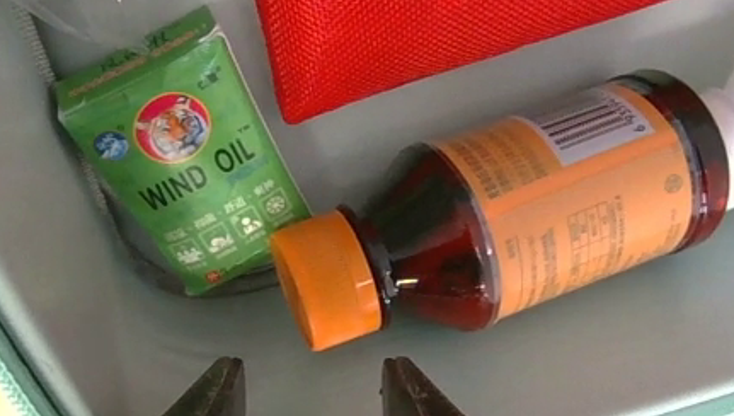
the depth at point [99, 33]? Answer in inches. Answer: 5.7 in.
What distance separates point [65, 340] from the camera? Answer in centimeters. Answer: 11.2 cm.
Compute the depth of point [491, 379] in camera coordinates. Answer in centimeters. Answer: 15.8 cm.
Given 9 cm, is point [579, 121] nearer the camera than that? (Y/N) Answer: N.
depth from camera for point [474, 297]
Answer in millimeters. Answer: 161 mm.
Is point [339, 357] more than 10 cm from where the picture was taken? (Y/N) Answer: Y.
